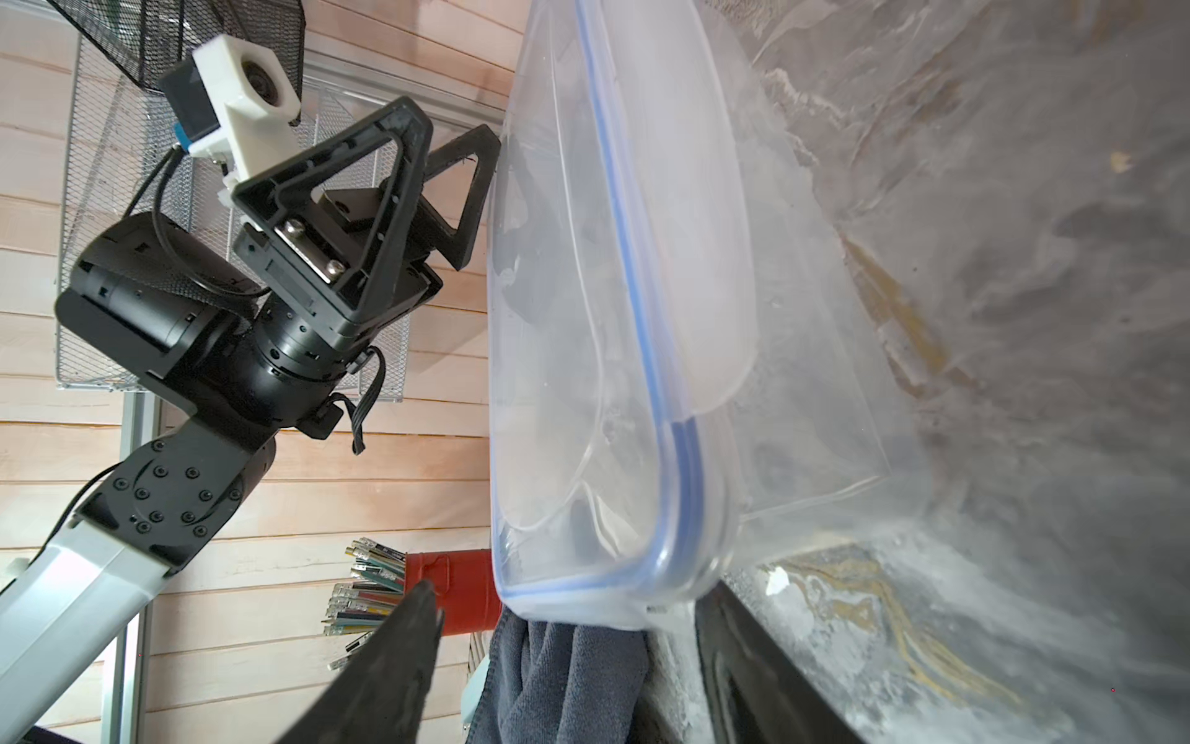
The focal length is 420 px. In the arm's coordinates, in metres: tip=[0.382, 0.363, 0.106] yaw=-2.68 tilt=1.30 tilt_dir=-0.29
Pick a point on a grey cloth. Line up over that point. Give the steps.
Grey cloth: at (564, 683)
Going straight down, the gripper lands at: (854, 576)
Offset right in the picture ≈ -0.135 m
Offset up in the picture ≈ -0.069 m
Picture right, in the arm's axes = (cos(yaw), sin(yaw)) = (cos(-2.68), sin(-2.68)) = (-0.895, -0.445)
Picture up, in the arm's axes = (-sin(yaw), cos(yaw)) = (0.445, -0.895)
Move = offset right × picture right + offset up × picture up = -0.135 × (-0.895, -0.445) + (-0.069) × (0.445, -0.895) = (0.090, 0.122) m
New position = tip + move = (0.382, 0.363) + (0.090, 0.122) = (0.472, 0.485) m
Length of the move = √(0.090² + 0.122²) = 0.152 m
Already lined up (within 0.02 m)? 0.152 ≥ 0.02, so no
